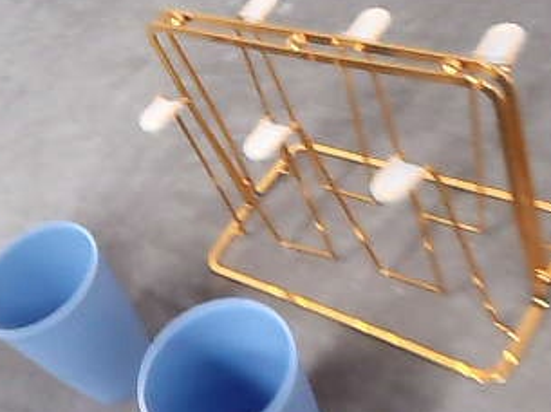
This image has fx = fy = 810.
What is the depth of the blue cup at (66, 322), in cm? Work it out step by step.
True size ~ 7.4 cm
Edge pixels: (39, 364), (105, 262)
Size in the image = sqrt((105 - 39)**2 + (364 - 262)**2) = 121 px
Distance from the camera = focal length * true size / size in the image = 810 * 7.4 / 121 = 49.5 cm
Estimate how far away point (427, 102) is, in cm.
60.4
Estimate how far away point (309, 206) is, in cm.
58.8
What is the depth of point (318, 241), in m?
0.56
